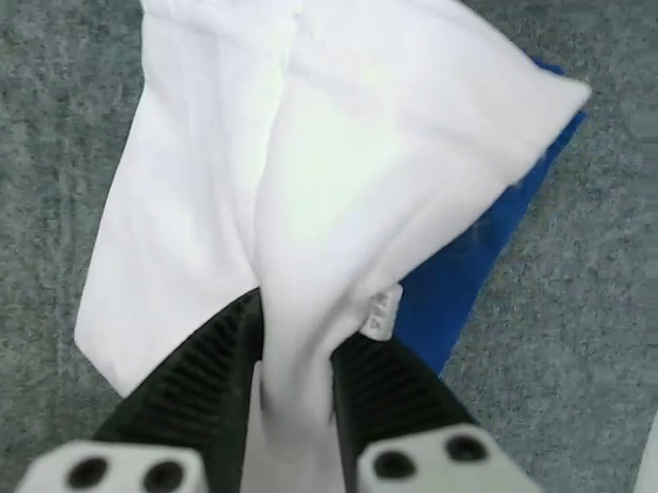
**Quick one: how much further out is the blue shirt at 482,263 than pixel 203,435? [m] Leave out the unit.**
0.151

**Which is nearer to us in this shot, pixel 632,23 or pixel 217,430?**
pixel 217,430

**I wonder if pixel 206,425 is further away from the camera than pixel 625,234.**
no

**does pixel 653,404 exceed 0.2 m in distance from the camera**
yes

